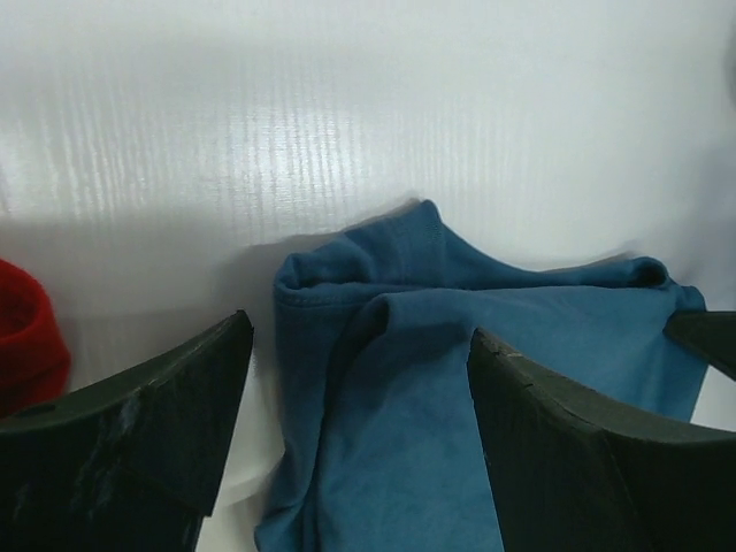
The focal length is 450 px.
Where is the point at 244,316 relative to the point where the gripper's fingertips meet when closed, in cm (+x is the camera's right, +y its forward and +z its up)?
(-3.6, 0.0, 0.7)

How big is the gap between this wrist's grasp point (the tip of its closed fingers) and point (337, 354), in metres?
0.014

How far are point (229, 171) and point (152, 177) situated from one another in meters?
0.022

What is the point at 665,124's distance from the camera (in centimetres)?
25.3

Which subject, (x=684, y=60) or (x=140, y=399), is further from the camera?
(x=684, y=60)

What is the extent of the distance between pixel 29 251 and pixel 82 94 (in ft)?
0.140

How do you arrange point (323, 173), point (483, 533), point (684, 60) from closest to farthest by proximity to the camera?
point (323, 173), point (483, 533), point (684, 60)

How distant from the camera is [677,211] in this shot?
28.4 centimetres

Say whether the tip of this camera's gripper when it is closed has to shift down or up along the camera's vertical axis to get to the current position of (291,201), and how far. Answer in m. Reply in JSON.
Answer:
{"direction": "up", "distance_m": 0.045}

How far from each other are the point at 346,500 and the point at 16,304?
0.415 ft

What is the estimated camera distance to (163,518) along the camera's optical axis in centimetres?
9.3

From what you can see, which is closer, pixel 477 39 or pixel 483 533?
pixel 477 39

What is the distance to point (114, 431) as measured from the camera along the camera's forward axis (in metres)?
0.075

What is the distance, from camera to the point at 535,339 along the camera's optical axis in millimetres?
198

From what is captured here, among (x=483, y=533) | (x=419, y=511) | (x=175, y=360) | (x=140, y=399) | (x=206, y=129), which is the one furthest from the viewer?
(x=483, y=533)

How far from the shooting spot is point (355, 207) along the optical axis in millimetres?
163

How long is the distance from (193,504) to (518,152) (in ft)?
0.590

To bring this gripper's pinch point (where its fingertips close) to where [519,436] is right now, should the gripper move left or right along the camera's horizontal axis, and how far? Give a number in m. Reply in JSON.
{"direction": "right", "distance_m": 0.037}

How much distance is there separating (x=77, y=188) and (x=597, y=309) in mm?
223

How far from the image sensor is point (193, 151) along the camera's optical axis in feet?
0.430

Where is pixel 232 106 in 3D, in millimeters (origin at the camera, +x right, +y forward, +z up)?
(-41, 133, 52)

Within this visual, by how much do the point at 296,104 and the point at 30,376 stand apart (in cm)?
10.7

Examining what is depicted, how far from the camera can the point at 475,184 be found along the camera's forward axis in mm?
191

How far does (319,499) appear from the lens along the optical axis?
16.6 centimetres

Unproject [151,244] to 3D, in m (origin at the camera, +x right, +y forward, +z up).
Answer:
(-0.064, 0.131, 0.011)

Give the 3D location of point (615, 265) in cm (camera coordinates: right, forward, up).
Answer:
(13.9, 25.3, 0.9)

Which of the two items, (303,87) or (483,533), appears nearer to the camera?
(303,87)
